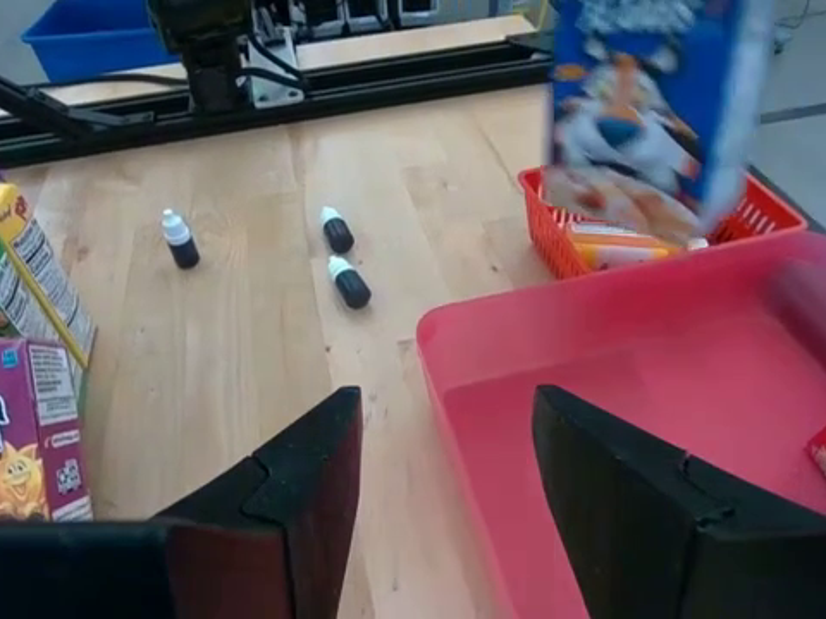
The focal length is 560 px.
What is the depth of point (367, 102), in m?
0.574
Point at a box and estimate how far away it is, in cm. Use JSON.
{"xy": [647, 100], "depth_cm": 21.1}
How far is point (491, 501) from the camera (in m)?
0.298
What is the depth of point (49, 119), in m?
0.520
